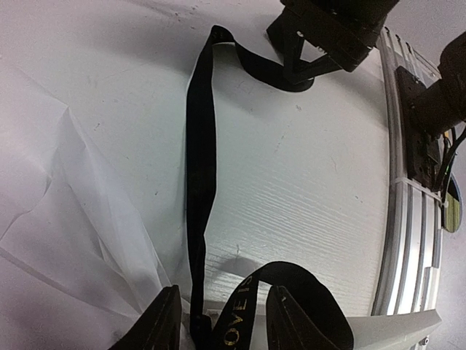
the rail at [415, 240] lateral position vs fingertips ... 20.4 cm right
remaining stroke from the gripper tips to the rail at [415, 240] ... 9.3 cm
